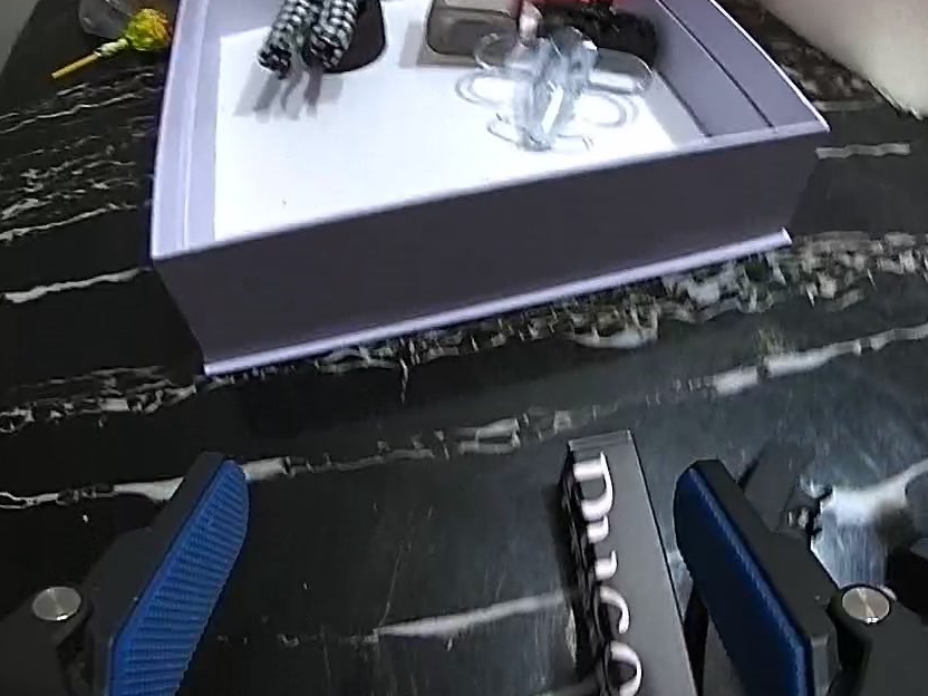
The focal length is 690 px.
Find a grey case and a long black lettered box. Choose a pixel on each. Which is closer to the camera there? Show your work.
Grey case: at (473, 16), depth ≈ 29.8 cm
Long black lettered box: at (635, 643), depth ≈ 14.3 cm
Depths: 14.3 < 29.8
Answer: long black lettered box
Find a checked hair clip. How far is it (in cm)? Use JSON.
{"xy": [319, 16], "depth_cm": 28.8}
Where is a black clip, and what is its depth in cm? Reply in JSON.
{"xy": [598, 28], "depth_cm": 30.0}
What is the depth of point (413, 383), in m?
0.22
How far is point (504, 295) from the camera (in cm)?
23.5
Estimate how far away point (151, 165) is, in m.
0.30
